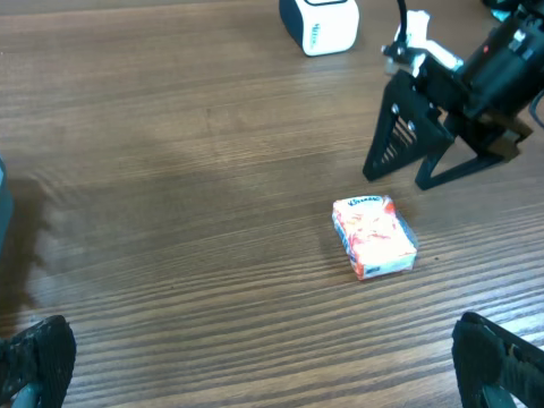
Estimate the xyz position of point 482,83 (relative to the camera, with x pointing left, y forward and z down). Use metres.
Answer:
(-0.153, 0.268, -0.088)

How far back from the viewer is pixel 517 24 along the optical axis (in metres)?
0.252

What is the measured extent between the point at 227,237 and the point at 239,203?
4.1 cm

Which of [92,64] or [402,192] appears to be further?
[92,64]

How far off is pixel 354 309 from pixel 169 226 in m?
0.181

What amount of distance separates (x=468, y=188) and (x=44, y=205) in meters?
0.436

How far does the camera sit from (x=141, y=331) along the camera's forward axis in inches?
11.15

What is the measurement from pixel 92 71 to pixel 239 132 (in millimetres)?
224

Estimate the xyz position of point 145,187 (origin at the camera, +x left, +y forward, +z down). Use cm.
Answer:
(12.8, 36.9, -1.7)

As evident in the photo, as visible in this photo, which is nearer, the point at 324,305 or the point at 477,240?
the point at 324,305

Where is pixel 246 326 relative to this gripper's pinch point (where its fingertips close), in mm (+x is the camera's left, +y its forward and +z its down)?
(18, 197, 64)

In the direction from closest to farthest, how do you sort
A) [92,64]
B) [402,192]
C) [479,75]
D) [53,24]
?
1. [479,75]
2. [402,192]
3. [92,64]
4. [53,24]

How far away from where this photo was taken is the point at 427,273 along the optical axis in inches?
13.17

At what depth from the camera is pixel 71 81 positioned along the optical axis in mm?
463

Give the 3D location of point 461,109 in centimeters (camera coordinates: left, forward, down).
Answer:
(-13.7, 26.7, -6.8)

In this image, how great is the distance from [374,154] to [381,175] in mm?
18

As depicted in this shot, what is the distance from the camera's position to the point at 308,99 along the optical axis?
476 mm

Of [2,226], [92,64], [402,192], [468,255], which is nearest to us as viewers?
[2,226]

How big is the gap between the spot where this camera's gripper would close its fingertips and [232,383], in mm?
198

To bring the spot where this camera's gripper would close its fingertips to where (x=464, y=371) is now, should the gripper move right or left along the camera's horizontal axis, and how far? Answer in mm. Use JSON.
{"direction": "right", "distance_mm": 49}

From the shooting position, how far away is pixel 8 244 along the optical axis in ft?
1.044

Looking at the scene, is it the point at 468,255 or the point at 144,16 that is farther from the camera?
the point at 144,16

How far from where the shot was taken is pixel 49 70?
1.551 feet

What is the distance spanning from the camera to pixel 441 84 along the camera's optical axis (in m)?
0.271

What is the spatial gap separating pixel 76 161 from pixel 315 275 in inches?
10.77

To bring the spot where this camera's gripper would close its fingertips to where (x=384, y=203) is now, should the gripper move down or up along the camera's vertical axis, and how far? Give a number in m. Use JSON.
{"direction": "up", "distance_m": 0.034}

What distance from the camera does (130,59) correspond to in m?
0.501
